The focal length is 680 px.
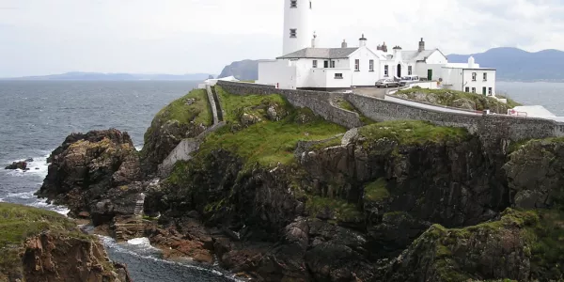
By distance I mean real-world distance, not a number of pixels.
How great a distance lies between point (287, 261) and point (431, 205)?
10.7 metres

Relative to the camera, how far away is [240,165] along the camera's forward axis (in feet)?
191

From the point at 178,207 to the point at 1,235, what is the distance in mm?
30786

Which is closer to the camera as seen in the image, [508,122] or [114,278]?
[114,278]

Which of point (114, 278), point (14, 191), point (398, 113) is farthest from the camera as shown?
point (14, 191)

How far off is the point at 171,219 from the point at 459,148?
2463 centimetres

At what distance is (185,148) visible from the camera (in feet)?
213

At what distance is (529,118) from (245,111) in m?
29.8

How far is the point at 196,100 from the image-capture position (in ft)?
255

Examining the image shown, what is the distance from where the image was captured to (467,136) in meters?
48.7

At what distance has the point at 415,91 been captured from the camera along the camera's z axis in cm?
6456

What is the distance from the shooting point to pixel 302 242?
47.7m

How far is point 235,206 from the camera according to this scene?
54.9 m

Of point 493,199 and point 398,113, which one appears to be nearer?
point 493,199

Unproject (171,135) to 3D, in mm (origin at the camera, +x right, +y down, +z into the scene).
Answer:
(-11164, -523, 68938)

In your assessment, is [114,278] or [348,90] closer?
[114,278]

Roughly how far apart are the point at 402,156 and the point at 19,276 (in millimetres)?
28976

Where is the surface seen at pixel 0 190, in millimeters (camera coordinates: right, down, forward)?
(-29152, 5110, 70625)

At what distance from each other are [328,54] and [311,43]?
5519 millimetres

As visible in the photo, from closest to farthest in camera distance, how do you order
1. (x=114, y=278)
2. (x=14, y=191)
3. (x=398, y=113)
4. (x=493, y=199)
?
(x=114, y=278) → (x=493, y=199) → (x=398, y=113) → (x=14, y=191)

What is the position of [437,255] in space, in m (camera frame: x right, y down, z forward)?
(8.59, 6.31, 37.66)

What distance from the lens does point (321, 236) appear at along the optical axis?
4741 centimetres

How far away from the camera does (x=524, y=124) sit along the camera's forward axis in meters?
45.5
